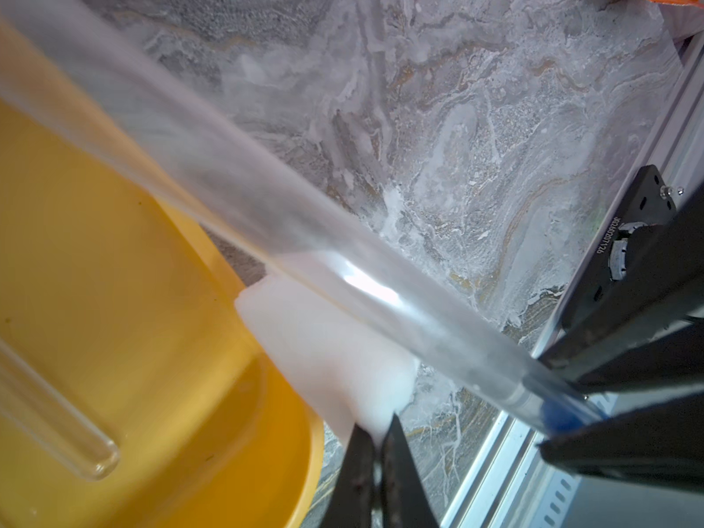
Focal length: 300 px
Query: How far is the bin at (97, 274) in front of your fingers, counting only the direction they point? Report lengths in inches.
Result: 2.1 in.
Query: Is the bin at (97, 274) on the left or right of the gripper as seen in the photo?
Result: Left.
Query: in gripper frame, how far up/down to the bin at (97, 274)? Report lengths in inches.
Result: Up by 0.9 in.
